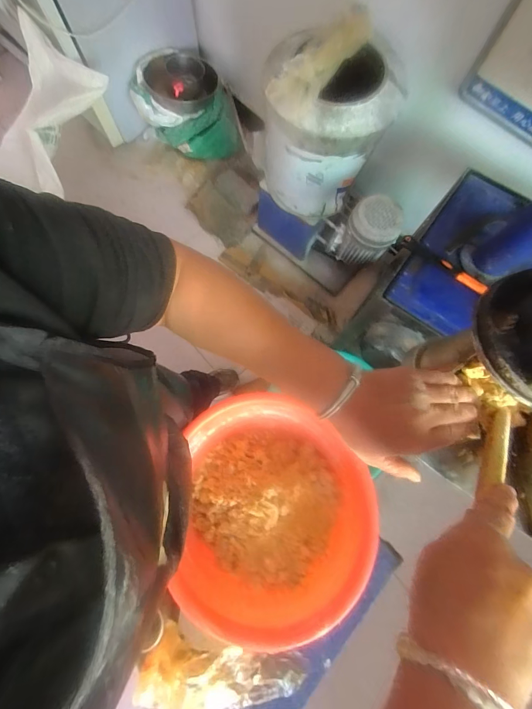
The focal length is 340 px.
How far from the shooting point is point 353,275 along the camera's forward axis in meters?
1.464

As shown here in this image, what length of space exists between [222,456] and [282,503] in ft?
0.572

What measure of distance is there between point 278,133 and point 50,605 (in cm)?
100.9

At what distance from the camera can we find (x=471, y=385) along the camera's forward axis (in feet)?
1.245

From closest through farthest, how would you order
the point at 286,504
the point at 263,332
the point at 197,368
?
the point at 263,332 → the point at 286,504 → the point at 197,368

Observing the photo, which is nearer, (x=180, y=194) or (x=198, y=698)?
(x=198, y=698)

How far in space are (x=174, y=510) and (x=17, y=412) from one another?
0.279 metres

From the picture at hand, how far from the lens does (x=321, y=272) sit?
151.7 cm

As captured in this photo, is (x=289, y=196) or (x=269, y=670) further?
(x=289, y=196)

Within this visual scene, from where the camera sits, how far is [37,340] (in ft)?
0.609

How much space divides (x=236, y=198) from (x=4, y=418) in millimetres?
1634

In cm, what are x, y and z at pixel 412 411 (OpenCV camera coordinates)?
(13.1, 4.7, 32.4)

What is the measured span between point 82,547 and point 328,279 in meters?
1.448

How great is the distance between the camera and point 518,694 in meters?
0.220

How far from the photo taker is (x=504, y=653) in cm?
22.4

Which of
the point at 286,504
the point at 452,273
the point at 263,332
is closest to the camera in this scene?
the point at 263,332

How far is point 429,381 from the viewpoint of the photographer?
0.348 metres

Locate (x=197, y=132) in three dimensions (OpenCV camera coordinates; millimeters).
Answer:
(-340, -1108, 1544)

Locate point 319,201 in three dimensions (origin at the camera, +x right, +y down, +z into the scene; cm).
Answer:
(17.5, -52.0, 109.0)

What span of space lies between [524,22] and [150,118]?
1463 millimetres

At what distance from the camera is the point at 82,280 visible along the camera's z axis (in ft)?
0.718

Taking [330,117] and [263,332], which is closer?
[263,332]

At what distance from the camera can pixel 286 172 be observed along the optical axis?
98.0 centimetres
